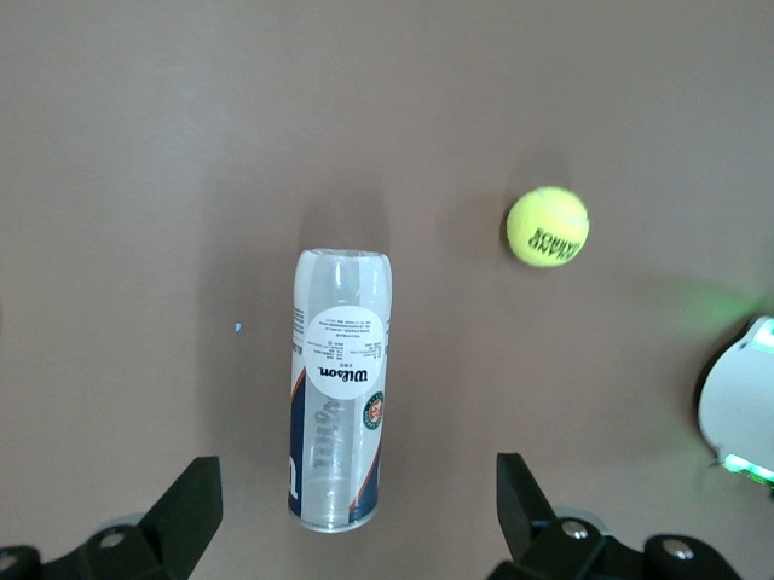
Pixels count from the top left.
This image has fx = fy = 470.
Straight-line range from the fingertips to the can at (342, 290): one hundred eighty-one millimetres.
